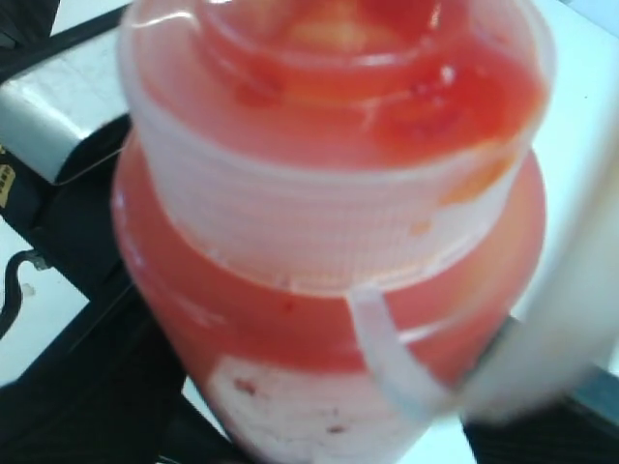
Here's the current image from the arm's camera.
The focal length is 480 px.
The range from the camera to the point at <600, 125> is 47.9 cm.
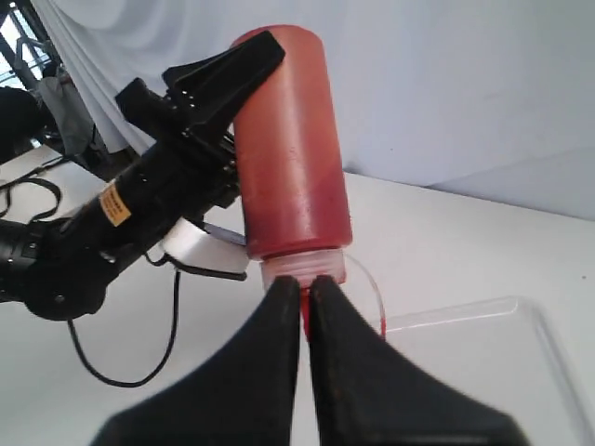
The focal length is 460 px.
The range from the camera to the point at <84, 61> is 134.7 cm.
